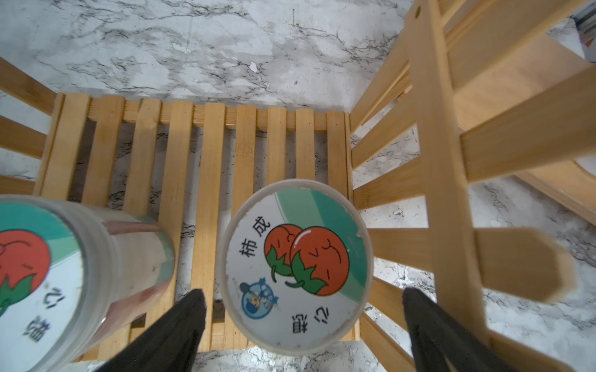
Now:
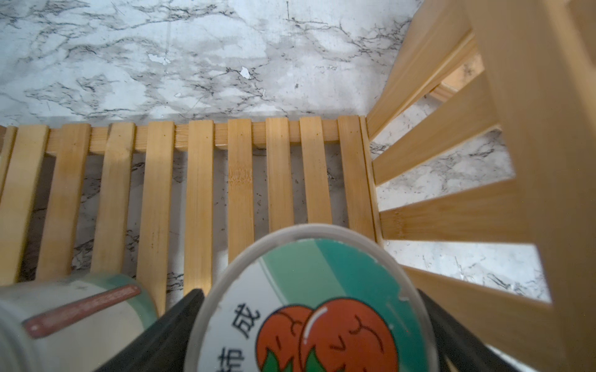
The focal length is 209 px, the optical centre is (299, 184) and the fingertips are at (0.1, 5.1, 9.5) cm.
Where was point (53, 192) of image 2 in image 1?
[93, 149]
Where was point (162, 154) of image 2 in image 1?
[183, 127]
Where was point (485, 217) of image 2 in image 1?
[408, 180]
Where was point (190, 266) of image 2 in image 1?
[201, 217]
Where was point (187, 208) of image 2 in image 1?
[201, 172]
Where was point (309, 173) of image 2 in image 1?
[300, 155]
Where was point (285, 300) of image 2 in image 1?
[286, 220]
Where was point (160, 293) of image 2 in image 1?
[176, 236]
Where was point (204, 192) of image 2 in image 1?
[215, 161]
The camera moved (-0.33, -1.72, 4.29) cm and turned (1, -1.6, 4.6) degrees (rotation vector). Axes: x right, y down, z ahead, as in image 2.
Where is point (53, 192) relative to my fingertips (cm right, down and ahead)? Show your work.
In image 1: (93, 149)
Lens distortion: small
With the camera's turn undone = (93, 149) rotated by (-1, 1.6, -4.6) degrees = (103, 170)
Disparity in x = 103 - 53 = 50 px
Pixels from centre = 103 - 299 = -196 px
Depth = (focal length * move right - pixels from centre * move ahead) / disparity = (209 * (-0.33) - (-196) * 4.29) / 50 = (-68.97 - (-840.84)) / 50 = 771.87 / 50 = 15.4 cm
Right of the camera = (x - centre x) * depth / focal length = (53 - 299) * 15.4 / 209 = -18.1 cm
Down from the camera = (y - centre y) * depth / focal length = (192 - 184) * 15.4 / 209 = 0.6 cm
From the fingertips = (right, down, depth) - fingertips = (-18.1, 0.6, 15.4) - (0.1, 5.1, 9.5) = (-18.2, -4.5, 5.9) cm
Is that point where the fingertips would close? no
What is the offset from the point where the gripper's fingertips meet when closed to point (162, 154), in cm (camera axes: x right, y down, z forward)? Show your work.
In image 1: (183, 127)
Lens distortion: small
With the camera's turn undone = (183, 127) rotated by (-1, 1.6, -4.6) degrees = (187, 141)
Disparity in x = 187 - 162 = 25 px
Pixels from centre = 187 - 299 = -112 px
Depth = (focal length * move right - pixels from centre * move ahead) / disparity = (209 * (-0.33) - (-112) * 4.29) / 25 = (-68.97 - (-480.48)) / 25 = 411.51 / 25 = 16.5 cm
Right of the camera ~ -10.9 cm
Down from the camera ~ -2.2 cm
From the fingertips = (right, down, depth) - fingertips = (-10.9, -2.2, 16.5) - (0.1, 5.1, 9.5) = (-11.0, -7.3, 7.0) cm
Is that point where the fingertips would close? no
